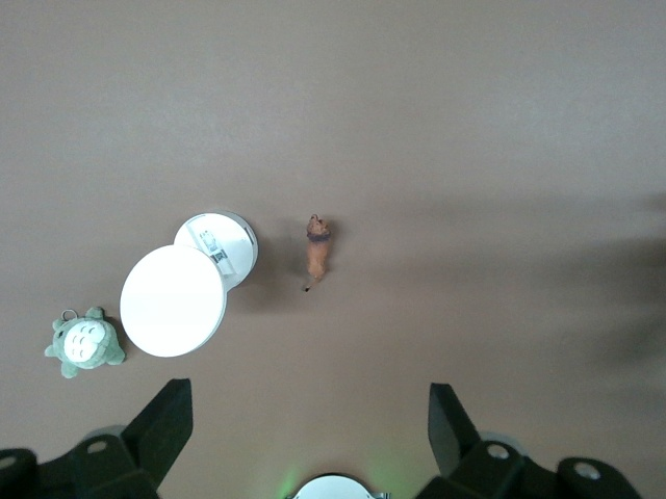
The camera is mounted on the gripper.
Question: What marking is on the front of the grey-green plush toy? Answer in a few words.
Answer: a round white patch

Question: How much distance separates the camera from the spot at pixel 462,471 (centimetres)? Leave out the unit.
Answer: 9.6

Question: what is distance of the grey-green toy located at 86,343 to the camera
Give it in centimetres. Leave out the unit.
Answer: 59.3

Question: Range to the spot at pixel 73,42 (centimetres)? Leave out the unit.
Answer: 55.8

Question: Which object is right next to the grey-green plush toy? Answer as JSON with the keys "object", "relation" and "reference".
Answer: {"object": "white object with two round parts", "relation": "next to", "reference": "grey-green plush toy"}

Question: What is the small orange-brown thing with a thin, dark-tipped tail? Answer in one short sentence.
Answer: It is a small animal figurine.

